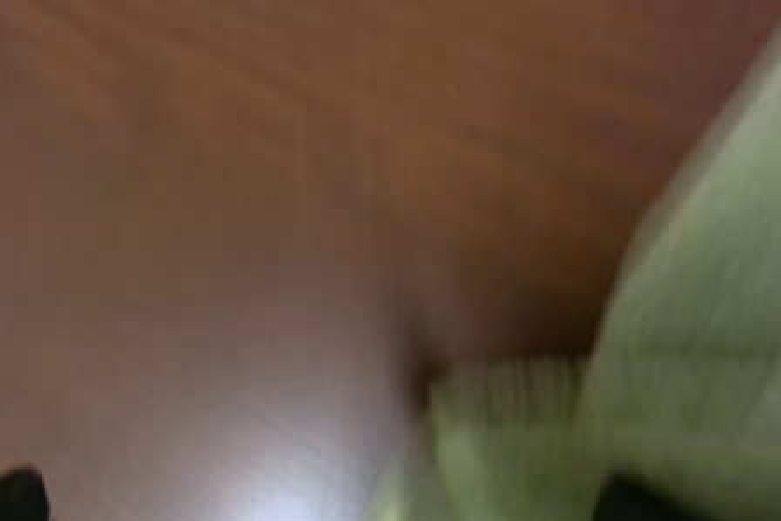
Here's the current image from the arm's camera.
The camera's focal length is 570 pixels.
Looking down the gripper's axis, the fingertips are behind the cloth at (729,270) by 2 in.
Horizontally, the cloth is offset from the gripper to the right.
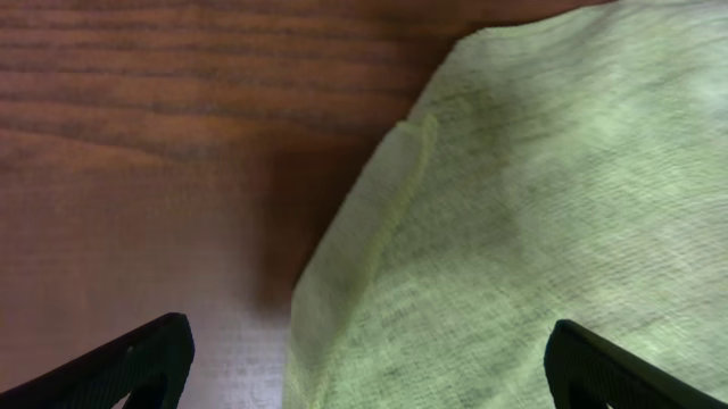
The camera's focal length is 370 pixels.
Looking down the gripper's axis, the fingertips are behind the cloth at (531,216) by 3 in.
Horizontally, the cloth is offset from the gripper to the right.
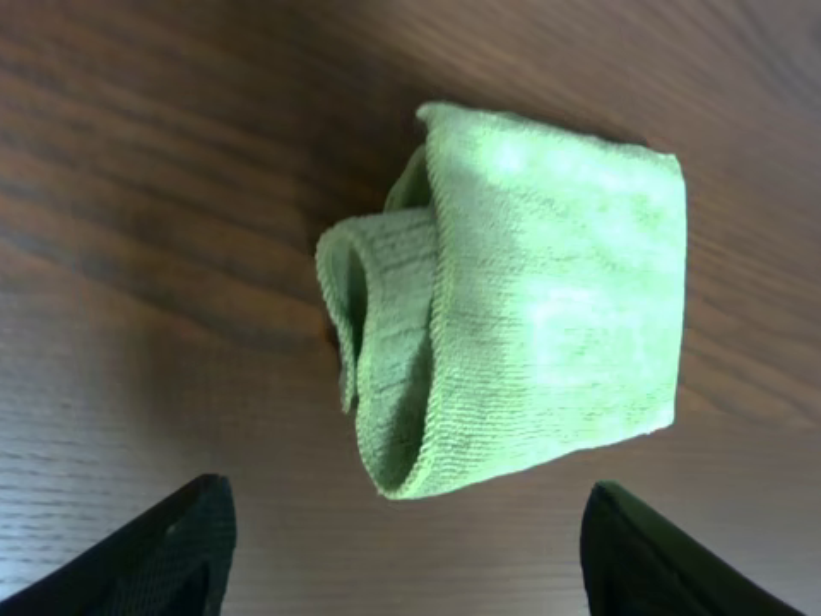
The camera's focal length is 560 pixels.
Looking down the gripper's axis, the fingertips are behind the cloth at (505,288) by 3 in.
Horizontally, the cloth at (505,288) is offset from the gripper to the right.
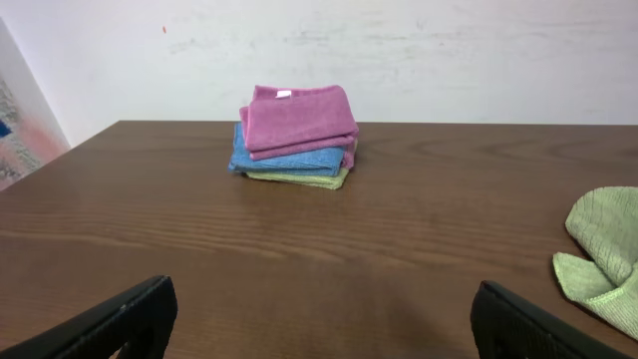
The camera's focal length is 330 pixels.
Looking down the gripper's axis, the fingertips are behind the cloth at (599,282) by 6 in.
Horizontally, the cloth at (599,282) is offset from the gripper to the right.
